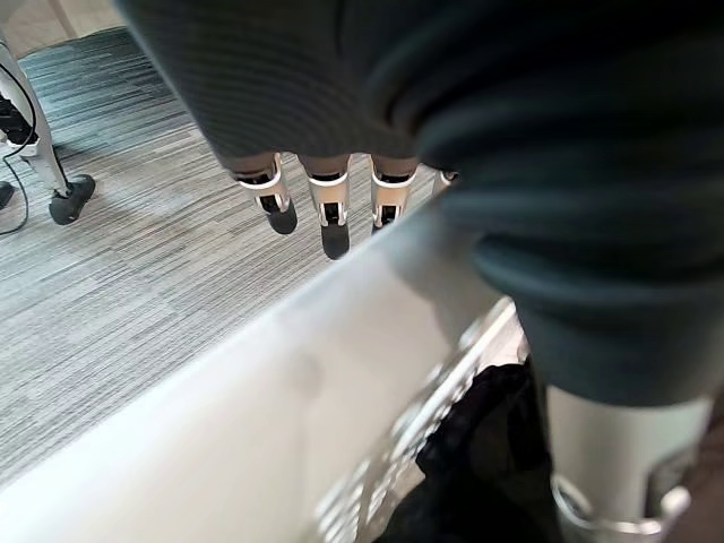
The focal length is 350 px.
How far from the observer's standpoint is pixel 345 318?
0.077 metres

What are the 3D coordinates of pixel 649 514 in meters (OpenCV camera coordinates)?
(0.055, 0.044, 0.069)

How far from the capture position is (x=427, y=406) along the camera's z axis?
0.312ft

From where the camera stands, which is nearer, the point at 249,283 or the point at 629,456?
the point at 629,456

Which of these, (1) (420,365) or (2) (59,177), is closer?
(1) (420,365)

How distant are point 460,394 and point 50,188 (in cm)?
106.4

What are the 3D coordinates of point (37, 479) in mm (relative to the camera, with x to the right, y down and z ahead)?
(-57, 32, 60)

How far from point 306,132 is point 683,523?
150 millimetres

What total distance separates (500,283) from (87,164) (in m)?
1.114

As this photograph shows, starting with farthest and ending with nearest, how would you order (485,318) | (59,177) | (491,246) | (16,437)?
(59,177) > (16,437) > (485,318) > (491,246)

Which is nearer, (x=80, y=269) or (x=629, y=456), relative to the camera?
(x=629, y=456)

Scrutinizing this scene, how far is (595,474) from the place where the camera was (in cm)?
6.6

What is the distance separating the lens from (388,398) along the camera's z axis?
74mm

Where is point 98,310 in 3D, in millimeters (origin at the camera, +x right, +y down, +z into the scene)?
(-508, 35, 667)

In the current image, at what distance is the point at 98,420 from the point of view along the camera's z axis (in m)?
0.559

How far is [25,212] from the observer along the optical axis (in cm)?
78.2

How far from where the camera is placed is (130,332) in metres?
0.648

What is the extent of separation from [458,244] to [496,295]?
0.015m

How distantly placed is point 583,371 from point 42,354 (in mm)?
822

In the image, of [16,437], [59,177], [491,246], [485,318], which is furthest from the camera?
[59,177]

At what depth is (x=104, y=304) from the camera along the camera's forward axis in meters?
0.676

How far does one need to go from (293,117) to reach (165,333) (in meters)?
0.691

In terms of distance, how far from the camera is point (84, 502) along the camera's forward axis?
0.183 ft
